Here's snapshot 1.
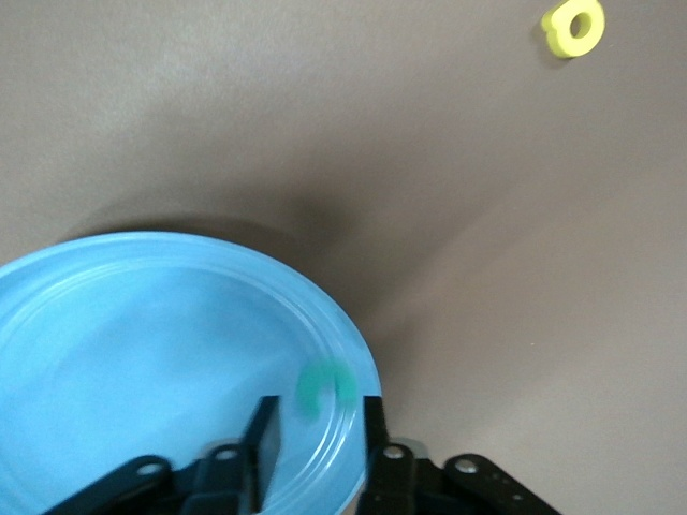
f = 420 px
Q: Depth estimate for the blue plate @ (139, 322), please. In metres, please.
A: 0.183m
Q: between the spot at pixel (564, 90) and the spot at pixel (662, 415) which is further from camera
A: The spot at pixel (662, 415)
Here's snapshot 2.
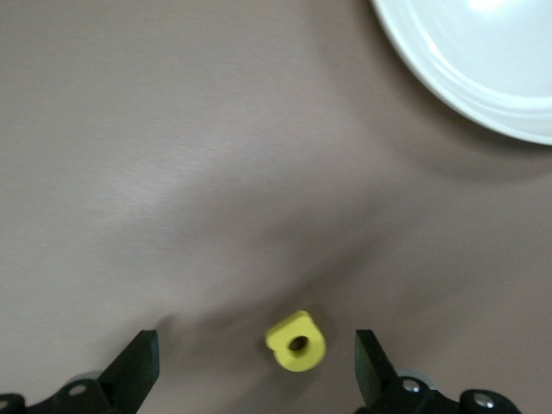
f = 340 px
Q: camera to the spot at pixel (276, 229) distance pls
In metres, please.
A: 0.166m
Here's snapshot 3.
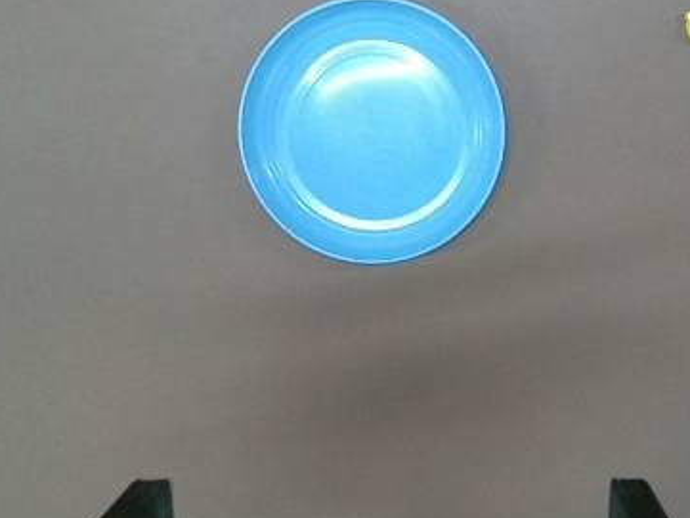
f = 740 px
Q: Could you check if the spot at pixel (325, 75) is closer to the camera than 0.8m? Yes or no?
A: Yes
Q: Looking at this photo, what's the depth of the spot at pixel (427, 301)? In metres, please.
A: 0.593m
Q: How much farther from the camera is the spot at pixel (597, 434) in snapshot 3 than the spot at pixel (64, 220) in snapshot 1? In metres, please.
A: 0.433m
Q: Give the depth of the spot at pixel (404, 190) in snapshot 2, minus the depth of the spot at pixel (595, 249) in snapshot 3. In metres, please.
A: -0.398m
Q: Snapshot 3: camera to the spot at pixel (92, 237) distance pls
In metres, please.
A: 0.608m
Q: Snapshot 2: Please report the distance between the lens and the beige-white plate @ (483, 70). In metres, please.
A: 0.166m
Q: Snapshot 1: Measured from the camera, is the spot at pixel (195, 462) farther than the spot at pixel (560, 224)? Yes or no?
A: No
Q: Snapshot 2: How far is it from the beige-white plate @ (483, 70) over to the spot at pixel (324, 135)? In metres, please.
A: 0.087m
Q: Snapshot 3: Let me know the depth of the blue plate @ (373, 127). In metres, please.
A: 0.560m
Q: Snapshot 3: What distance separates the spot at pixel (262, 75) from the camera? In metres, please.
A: 0.549m
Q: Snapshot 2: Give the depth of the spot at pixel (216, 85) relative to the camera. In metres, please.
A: 0.160m
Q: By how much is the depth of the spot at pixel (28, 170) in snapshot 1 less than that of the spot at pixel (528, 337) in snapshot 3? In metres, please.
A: 0.430m
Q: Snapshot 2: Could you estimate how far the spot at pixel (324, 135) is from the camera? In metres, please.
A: 0.167m
